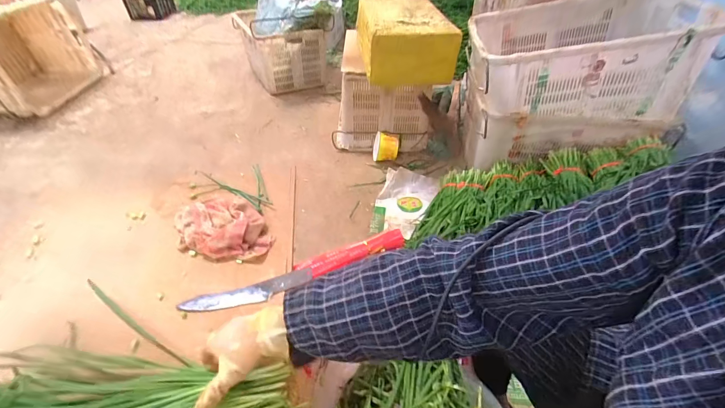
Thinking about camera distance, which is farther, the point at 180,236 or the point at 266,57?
the point at 266,57

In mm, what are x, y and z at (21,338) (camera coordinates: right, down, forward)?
(-516, 203, 488)

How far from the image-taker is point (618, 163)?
98.9 centimetres

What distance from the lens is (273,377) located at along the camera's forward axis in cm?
41.5

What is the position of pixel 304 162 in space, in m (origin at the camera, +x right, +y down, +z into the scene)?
(-0.257, -0.184, 1.441)

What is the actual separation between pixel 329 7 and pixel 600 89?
1.364 meters

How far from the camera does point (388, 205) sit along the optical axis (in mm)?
1274

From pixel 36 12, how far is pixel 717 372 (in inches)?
106.09

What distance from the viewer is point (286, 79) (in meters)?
1.927

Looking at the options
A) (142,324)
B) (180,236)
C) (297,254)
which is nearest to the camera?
(142,324)

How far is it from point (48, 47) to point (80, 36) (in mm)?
173

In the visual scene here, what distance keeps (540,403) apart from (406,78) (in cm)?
113.4

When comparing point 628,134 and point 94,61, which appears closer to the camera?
point 628,134

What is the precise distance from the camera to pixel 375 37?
3.575 ft

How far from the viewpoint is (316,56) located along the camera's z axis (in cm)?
191.6

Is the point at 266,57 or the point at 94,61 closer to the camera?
the point at 266,57

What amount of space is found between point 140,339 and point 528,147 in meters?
1.271

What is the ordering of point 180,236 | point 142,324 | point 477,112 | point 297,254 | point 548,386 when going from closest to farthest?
1. point 548,386
2. point 142,324
3. point 180,236
4. point 297,254
5. point 477,112

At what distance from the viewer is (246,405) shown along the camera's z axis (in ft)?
1.264

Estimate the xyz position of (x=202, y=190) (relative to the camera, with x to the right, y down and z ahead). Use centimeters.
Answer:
(-37.1, -3.1, 74.7)

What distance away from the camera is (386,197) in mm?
1304

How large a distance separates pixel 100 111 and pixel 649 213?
2.296m

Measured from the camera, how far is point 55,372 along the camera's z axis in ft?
1.465
